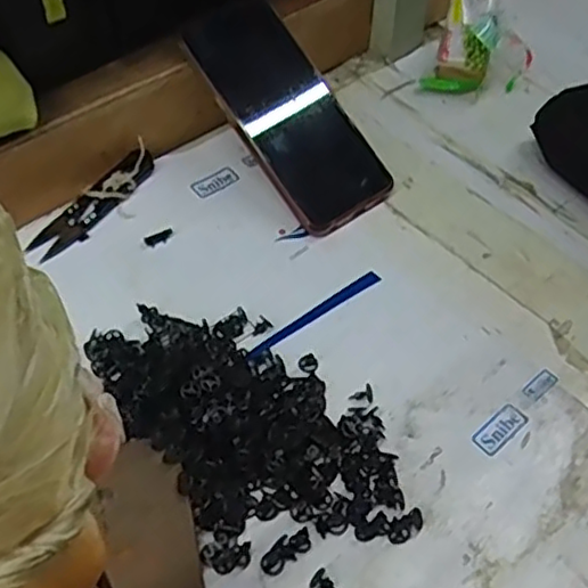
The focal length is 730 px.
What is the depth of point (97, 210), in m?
0.470
